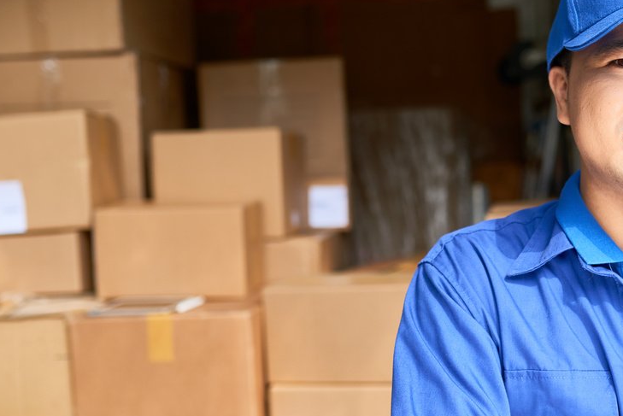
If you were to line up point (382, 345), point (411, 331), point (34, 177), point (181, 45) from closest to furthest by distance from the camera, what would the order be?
point (411, 331)
point (382, 345)
point (34, 177)
point (181, 45)

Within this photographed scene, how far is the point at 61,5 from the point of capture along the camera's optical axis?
317 cm

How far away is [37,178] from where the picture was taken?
2.92 m

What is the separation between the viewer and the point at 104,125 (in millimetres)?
3090

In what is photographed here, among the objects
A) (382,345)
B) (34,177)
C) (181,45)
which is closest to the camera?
(382,345)

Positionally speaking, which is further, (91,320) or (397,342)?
(91,320)

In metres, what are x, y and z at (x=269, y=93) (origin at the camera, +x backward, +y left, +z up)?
(-3.71, 0.15, 0.41)

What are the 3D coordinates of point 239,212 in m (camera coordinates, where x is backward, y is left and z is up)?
(-2.77, 0.19, -0.01)

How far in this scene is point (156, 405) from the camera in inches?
97.8

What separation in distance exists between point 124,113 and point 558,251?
80.0 inches

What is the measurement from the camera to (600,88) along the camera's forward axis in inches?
56.3

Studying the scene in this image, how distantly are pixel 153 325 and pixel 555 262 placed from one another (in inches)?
49.9

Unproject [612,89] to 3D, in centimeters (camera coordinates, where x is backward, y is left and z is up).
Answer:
(-142, -43, 17)

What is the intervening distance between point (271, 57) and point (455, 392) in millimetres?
2992

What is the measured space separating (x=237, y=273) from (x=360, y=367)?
46 cm

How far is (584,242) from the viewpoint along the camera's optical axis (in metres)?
1.46

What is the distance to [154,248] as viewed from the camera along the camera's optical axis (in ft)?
9.19

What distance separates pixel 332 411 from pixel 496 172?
1.77m

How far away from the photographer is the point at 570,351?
4.64 ft

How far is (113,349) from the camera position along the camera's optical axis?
2.50m

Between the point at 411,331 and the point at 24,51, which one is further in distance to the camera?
the point at 24,51

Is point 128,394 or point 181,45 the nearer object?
point 128,394

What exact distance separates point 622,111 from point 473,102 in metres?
2.79
